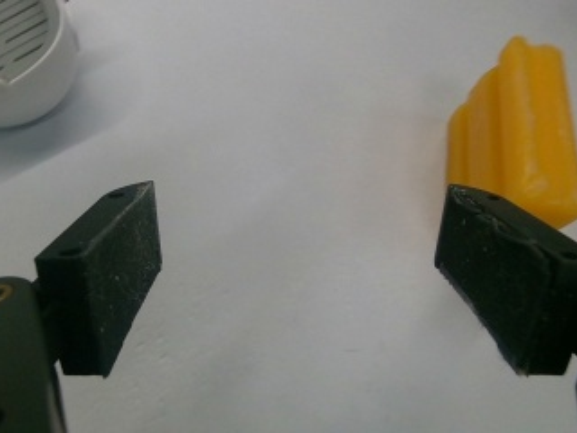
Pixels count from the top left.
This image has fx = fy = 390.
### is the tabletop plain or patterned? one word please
plain

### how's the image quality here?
a bit soft and grainy

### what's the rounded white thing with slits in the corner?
it's a white plastic-looking object with a slotted grille, but only part of it is in view.

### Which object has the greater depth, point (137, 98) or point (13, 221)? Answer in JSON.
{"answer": "point (137, 98)"}

